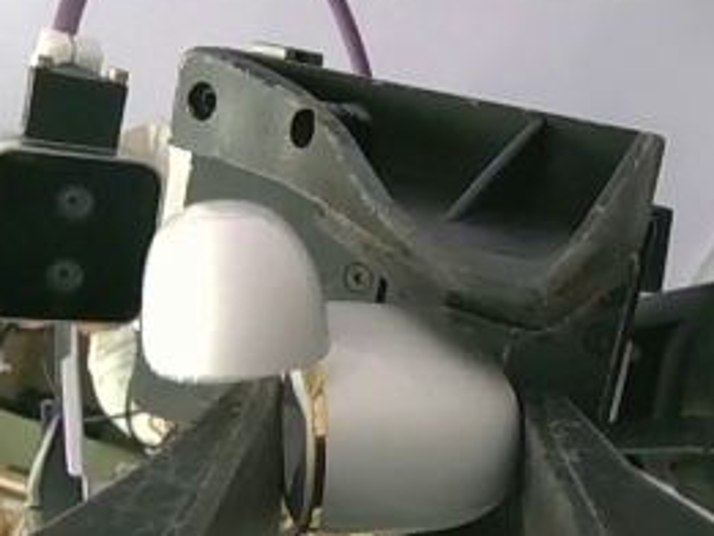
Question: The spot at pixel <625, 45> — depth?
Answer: Approx. 658 mm

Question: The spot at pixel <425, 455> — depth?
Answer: Approx. 125 mm

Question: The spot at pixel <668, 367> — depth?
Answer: Approx. 379 mm

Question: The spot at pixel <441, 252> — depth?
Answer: Approx. 150 mm

